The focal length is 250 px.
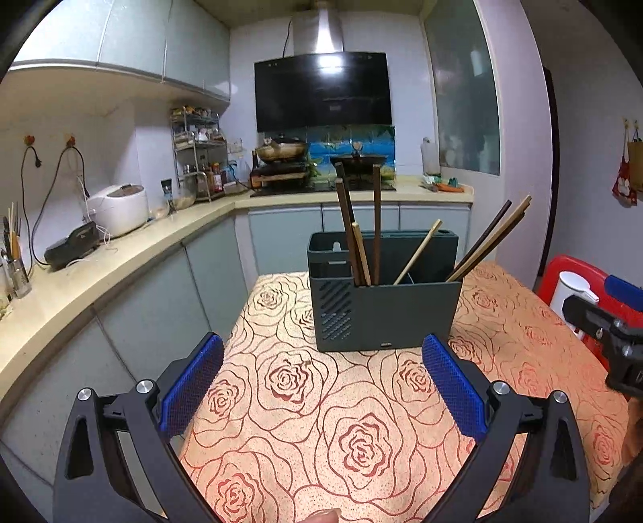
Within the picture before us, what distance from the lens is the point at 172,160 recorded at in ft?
3.716

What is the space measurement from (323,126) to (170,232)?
1116mm

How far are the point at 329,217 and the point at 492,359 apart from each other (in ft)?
3.146

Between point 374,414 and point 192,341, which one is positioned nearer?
point 374,414

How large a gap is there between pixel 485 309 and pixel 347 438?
0.360m

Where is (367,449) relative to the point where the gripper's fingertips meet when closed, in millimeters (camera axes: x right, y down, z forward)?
(50, 160, 79)

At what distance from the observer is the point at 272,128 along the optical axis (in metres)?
1.371

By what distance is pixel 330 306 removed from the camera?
32.3cm

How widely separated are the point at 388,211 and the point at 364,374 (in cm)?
93.2

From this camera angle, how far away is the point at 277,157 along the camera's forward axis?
123.1 centimetres

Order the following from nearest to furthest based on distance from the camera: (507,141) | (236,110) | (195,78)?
(507,141)
(195,78)
(236,110)

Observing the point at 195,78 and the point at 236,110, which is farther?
the point at 236,110

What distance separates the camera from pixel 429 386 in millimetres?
277

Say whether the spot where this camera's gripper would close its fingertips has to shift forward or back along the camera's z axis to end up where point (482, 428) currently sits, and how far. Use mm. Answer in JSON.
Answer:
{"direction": "back", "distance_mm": 80}

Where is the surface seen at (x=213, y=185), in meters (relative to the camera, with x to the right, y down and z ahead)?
(-0.646, -0.491, 1.347)

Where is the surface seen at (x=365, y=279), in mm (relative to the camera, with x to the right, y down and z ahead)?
(56, 15, 302)

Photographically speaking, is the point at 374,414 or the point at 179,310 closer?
the point at 374,414

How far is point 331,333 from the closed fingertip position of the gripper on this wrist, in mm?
223

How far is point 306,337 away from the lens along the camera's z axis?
396mm

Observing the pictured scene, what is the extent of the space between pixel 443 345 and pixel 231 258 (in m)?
1.183

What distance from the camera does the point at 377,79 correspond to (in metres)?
1.179

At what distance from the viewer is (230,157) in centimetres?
155.7

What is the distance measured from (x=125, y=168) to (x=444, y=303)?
1383mm

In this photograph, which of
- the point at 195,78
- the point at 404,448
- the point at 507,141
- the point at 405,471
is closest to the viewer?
the point at 405,471

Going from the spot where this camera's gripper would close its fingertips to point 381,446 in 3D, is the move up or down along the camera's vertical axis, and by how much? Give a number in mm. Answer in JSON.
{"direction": "down", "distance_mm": 159}

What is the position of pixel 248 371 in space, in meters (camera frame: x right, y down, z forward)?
(-0.105, 0.153, 0.329)

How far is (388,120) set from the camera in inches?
51.26
